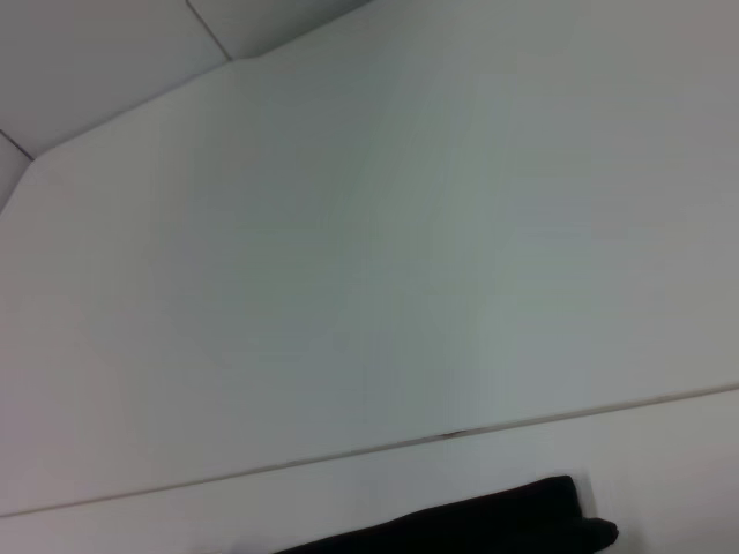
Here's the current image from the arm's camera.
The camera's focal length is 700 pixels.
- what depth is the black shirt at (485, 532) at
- It's 36.0 centimetres away.
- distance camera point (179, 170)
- Close to 81.4 centimetres.
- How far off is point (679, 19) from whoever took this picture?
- Around 53.5 centimetres.
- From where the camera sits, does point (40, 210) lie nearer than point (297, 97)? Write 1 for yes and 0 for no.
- 0
